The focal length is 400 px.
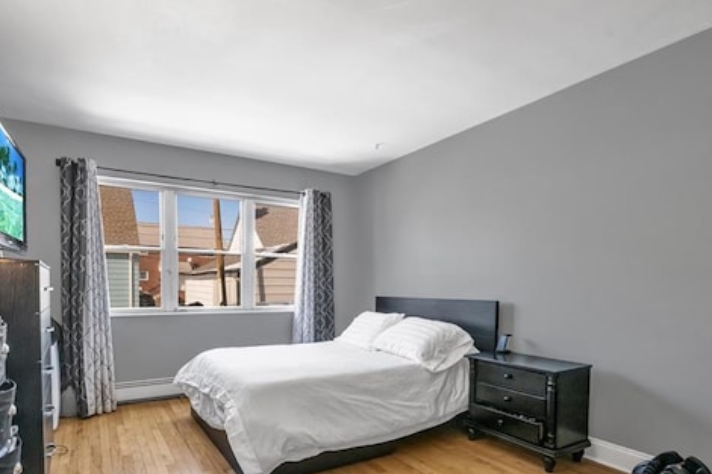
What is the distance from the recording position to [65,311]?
318 cm

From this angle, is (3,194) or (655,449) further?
(655,449)

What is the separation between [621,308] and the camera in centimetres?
273

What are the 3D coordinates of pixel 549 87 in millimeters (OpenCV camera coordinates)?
(1336, -1055, 3035)

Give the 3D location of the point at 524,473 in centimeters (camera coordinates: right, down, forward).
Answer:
(103, 147, 259)

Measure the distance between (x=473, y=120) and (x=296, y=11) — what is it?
2.04 meters

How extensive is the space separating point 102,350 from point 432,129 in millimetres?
3559

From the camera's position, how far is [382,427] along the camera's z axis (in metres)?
2.66

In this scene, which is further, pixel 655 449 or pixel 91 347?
pixel 91 347

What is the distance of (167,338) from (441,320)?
2668 mm

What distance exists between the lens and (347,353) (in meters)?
3.27

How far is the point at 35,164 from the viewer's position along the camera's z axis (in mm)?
3201

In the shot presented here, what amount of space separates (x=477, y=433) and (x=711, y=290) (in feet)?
5.66

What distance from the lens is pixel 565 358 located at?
298cm

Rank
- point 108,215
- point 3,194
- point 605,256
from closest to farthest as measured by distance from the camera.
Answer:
point 3,194 < point 605,256 < point 108,215

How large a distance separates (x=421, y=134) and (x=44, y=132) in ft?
11.1

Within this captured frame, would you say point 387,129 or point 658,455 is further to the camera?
point 387,129

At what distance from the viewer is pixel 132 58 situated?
230 centimetres

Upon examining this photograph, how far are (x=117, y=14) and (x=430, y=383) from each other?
3030 millimetres

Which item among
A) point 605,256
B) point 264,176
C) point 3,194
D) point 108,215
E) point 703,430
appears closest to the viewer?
point 3,194

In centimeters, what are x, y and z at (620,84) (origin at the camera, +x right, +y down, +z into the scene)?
(166, -97, 280)

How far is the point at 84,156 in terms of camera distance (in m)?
3.43

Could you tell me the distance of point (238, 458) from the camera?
85.1 inches
